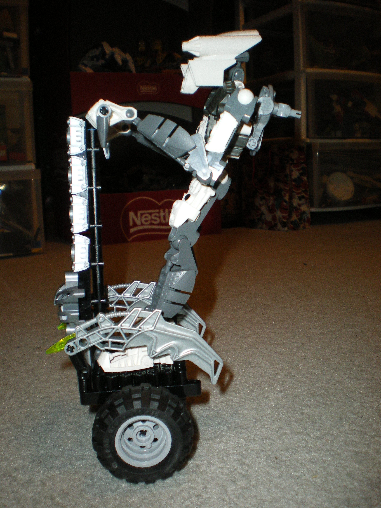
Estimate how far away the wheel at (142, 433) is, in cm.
29.7
